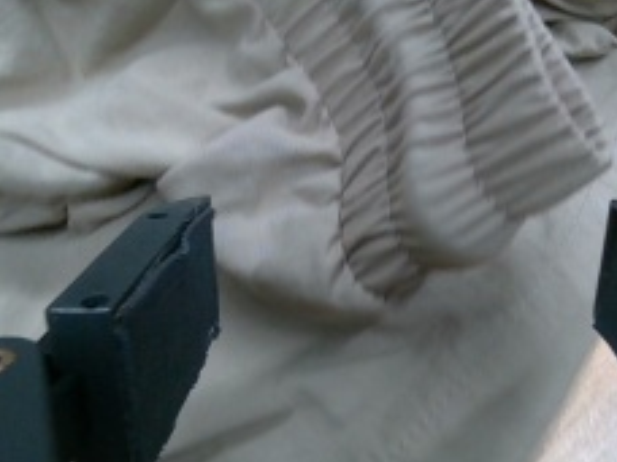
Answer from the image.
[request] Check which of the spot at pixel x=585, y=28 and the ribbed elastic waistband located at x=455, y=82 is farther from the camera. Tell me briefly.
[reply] the spot at pixel x=585, y=28
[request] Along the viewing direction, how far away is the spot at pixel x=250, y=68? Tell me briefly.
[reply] 12.4 cm, roughly.
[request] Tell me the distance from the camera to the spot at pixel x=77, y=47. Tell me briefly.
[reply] Estimated at 12.9 cm.
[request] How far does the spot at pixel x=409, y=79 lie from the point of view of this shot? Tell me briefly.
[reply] About 10.3 cm.
